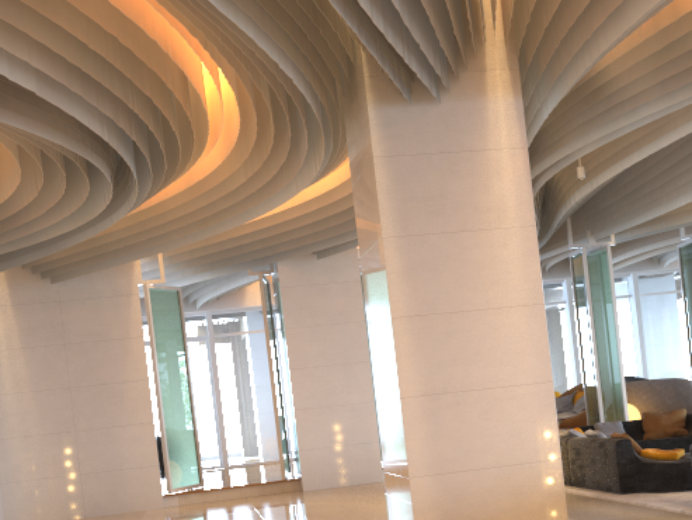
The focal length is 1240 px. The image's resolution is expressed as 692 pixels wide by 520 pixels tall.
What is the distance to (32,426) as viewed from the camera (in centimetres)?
1885

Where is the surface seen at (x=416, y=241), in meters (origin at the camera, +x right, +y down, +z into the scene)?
(0.55, -0.15, 9.81)

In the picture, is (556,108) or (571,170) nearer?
(556,108)

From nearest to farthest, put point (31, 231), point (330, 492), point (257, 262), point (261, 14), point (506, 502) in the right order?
point (261, 14), point (506, 502), point (31, 231), point (330, 492), point (257, 262)

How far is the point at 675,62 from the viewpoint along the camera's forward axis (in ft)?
33.9

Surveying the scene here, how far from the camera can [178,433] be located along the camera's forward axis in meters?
19.5

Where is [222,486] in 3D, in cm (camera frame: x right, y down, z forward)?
(-191, 349, 1925)

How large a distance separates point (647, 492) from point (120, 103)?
6336 mm

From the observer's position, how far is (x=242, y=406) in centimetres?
2660

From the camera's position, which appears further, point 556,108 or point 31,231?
point 31,231

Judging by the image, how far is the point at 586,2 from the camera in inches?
327

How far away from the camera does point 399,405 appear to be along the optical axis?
9.71 metres

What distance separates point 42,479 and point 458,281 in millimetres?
10875

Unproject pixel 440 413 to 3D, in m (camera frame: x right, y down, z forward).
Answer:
(0.73, 1.19, 9.67)

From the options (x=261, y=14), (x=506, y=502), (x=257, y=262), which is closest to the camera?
(x=261, y=14)

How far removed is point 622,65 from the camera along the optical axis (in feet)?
35.4

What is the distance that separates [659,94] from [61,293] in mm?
11044

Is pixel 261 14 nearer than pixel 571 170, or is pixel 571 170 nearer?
pixel 261 14

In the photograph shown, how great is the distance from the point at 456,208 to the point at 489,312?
2.80 ft

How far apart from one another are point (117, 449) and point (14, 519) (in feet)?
5.83

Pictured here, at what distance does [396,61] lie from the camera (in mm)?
9306

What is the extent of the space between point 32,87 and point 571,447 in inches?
302

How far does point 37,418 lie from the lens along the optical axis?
61.9 ft
